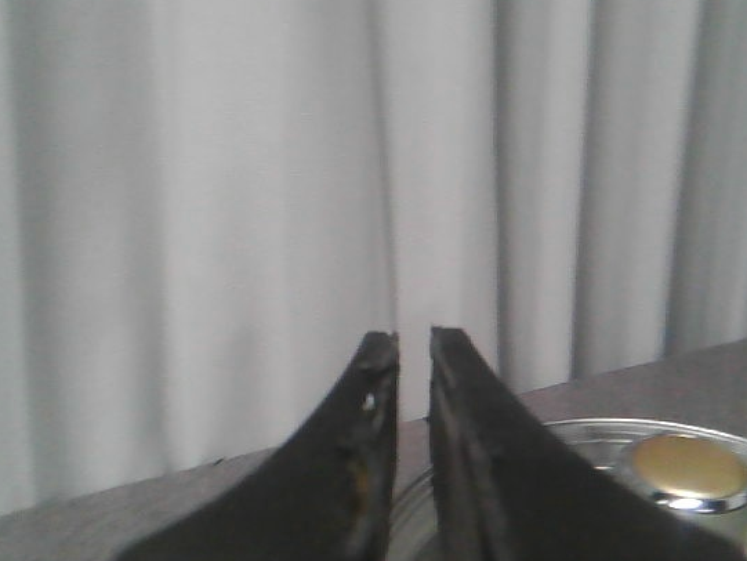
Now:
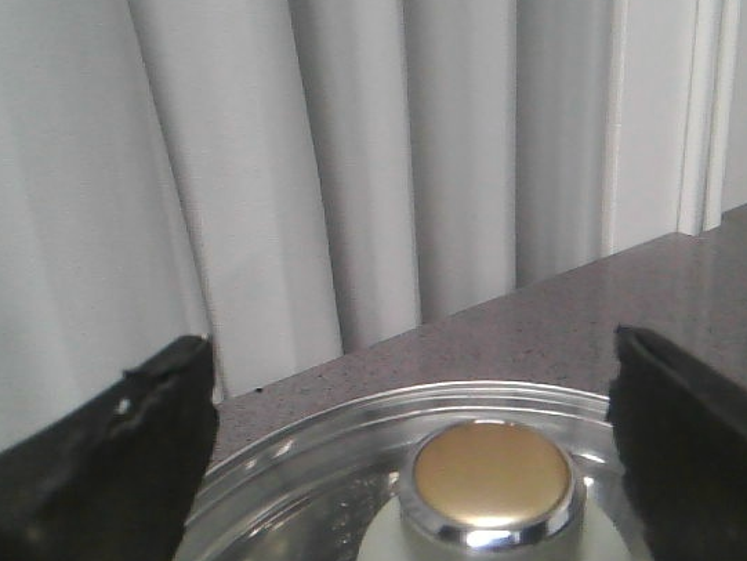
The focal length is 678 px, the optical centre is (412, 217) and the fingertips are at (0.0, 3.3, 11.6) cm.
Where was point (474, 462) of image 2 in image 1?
[677, 458]
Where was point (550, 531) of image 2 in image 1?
[730, 507]
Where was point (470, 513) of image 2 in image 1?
[674, 487]
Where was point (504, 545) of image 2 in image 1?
[698, 509]
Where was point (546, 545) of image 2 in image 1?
[727, 515]
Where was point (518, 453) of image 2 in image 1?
[708, 458]
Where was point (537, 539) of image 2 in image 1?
[721, 510]
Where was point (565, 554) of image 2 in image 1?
[744, 528]
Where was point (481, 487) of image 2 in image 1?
[681, 473]
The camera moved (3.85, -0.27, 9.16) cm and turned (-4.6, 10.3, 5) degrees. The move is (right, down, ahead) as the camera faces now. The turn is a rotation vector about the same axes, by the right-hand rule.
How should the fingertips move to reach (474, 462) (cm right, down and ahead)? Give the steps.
Same point in image 1: (677, 458)
Lens distortion: small
Without the rotation = (677, 458) rotated by (4.6, -10.3, -5) degrees = (556, 370)
Parallax in y = 370 - 462 = -92 px
Pixels from centre = 370 - 217 = 153 px
Depth = (focal length * move down - pixels from centre * move ahead) / parallax = (678 * (-0.27) - 153 * 9.16) / (-92) = (-183.06 - 1401.48) / (-92) = -1584.54 / (-92) = 17.2 cm
Right of the camera = (x - centre x) * depth / focal length = (474 - 412) * 17.2 / 678 = 1.6 cm
Down from the camera = (y - centre y) * depth / focal length = (462 - 217) * 17.2 / 678 = 6.2 cm
From the fingertips = (right, down, depth) - fingertips = (1.6, 6.2, 17.2) - (0.0, 3.3, 11.6) = (1.6, 2.9, 5.6) cm
Between the fingers? no
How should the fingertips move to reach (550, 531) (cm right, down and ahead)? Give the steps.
Same point in image 1: (730, 507)
Lens distortion: small
Without the rotation = (730, 507) rotated by (4.6, -10.3, -5) degrees = (604, 407)
Parallax in y = 407 - 531 = -124 px
Pixels from centre = 407 - 217 = 190 px
Depth = (focal length * move down - pixels from centre * move ahead) / parallax = (678 * (-0.27) - 190 * 9.16) / (-124) = (-183.06 - 1740.4) / (-124) = -1923.46 / (-124) = 15.5 cm
Right of the camera = (x - centre x) * depth / focal length = (550 - 412) * 15.5 / 678 = 3.2 cm
Down from the camera = (y - centre y) * depth / focal length = (531 - 217) * 15.5 / 678 = 7.2 cm
From the fingertips = (right, down, depth) - fingertips = (3.2, 7.2, 15.5) - (0.0, 3.3, 11.6) = (3.2, 3.9, 3.9) cm
Between the fingers? no
